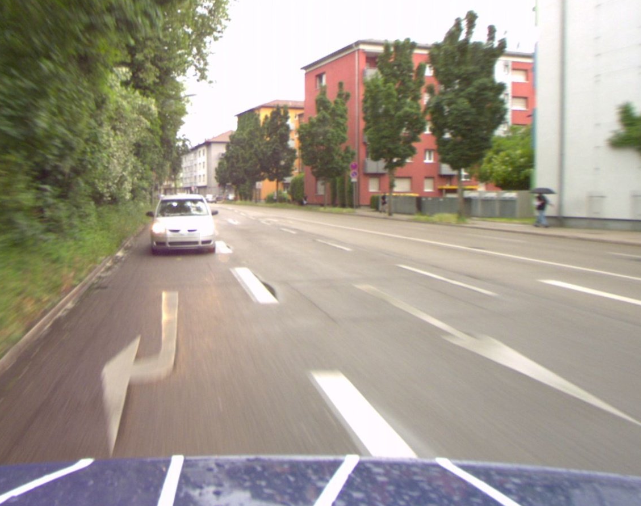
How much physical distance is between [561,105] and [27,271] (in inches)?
938

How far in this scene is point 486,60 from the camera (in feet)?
88.9

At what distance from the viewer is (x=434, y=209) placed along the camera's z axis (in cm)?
3560

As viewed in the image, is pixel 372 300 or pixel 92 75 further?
pixel 92 75

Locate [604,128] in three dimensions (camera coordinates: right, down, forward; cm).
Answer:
(1046, -506, 2362)

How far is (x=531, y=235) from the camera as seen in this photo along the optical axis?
22.4 metres

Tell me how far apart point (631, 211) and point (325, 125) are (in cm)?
2580

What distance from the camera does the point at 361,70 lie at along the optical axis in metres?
48.3

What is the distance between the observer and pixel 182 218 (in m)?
13.7

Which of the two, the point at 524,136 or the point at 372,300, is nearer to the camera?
the point at 372,300

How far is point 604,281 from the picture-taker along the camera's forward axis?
10.7 m

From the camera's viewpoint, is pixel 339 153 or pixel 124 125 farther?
pixel 339 153

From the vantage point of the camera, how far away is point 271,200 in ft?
238

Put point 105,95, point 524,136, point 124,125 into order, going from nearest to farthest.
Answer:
1. point 105,95
2. point 124,125
3. point 524,136

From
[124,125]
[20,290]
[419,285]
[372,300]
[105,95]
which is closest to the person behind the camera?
[20,290]

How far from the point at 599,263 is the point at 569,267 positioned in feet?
3.66

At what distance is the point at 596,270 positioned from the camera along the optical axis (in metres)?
12.1

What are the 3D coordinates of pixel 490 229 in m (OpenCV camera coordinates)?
(6.64, -1.15, 24.68)

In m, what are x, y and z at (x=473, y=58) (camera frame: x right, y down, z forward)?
(6.88, -9.49, 27.02)

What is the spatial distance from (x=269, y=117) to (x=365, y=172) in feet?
81.9

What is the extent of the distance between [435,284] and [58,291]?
6256 mm

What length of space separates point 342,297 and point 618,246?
43.6 feet

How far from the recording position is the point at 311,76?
55698 millimetres
